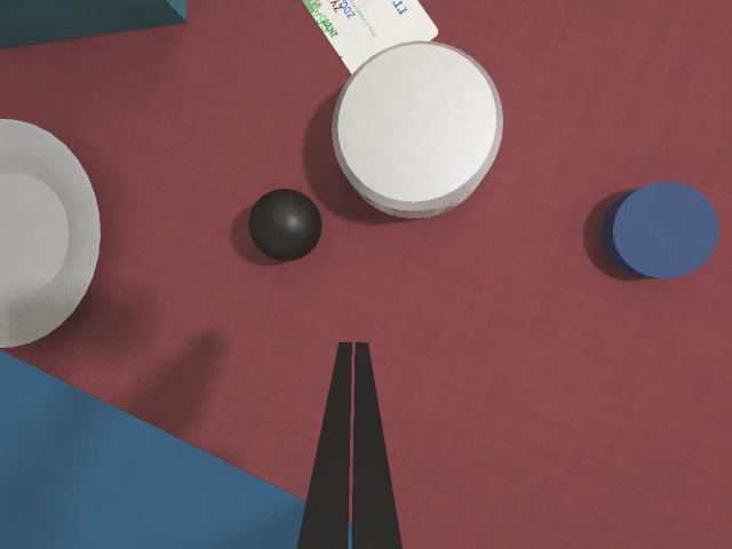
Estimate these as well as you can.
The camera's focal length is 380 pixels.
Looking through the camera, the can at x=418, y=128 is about 19 cm away.
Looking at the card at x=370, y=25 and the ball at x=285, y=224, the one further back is the card.
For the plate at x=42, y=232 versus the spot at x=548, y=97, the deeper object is the plate at x=42, y=232.
